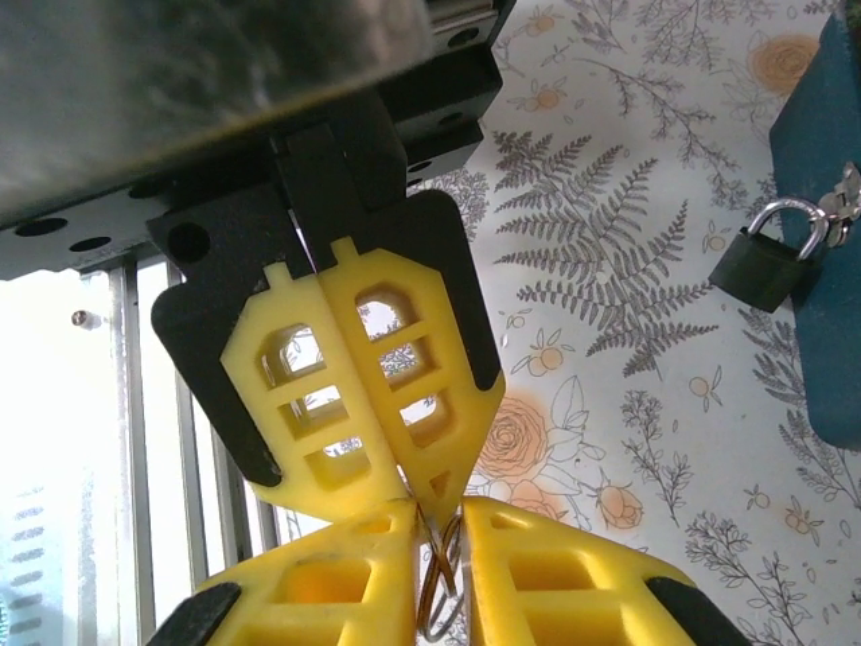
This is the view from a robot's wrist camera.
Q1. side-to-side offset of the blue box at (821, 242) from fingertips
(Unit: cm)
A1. With respect to the gripper tips, the lateral displacement of the blue box at (821, 242) is 15.7 cm to the right.

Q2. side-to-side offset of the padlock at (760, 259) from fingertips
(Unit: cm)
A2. With respect to the gripper tips, the lateral displacement of the padlock at (760, 259) is 14.0 cm to the right.

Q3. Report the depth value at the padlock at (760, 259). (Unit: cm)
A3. The range from the camera to the padlock at (760, 259) is 22.4 cm.

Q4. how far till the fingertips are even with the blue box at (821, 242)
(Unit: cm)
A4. Looking down the gripper's axis, the fingertips are behind the blue box at (821, 242) by 13.5 cm.

